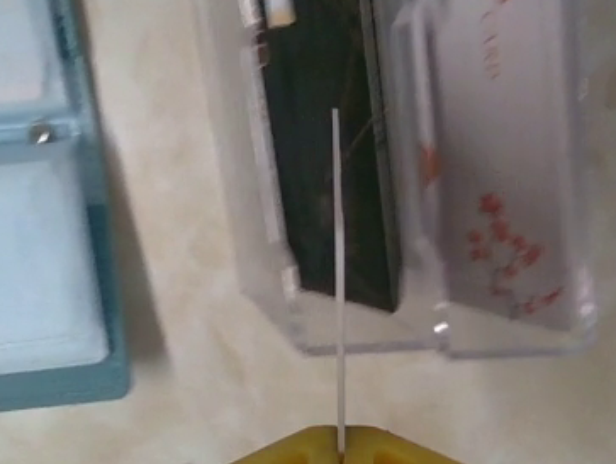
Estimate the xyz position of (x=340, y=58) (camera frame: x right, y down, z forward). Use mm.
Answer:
(7, -39, 148)

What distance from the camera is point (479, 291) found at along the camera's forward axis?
0.517 ft

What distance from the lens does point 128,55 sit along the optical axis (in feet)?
0.620

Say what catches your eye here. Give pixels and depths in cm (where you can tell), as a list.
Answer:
- thin card (365, 203): 15.4 cm
- pale card (508, 102): 13.8 cm
- clear tray (224, 82)
- dark card (306, 135): 16.2 cm

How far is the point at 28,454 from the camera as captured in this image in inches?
8.86

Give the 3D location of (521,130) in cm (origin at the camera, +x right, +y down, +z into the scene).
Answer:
(4.5, -2.2, 13.8)

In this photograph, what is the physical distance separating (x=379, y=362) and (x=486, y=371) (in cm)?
3.5

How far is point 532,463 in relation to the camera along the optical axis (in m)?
0.227

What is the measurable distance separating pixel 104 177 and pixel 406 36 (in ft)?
0.331

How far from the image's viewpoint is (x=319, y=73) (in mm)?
154

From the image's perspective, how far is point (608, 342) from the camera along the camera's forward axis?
21.5cm

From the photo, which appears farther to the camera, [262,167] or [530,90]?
[262,167]

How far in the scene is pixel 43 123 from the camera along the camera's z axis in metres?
0.186

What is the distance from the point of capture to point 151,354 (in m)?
0.215

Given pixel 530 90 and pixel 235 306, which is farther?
pixel 235 306

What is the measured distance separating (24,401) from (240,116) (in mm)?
105

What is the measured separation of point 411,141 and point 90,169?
9.8 centimetres
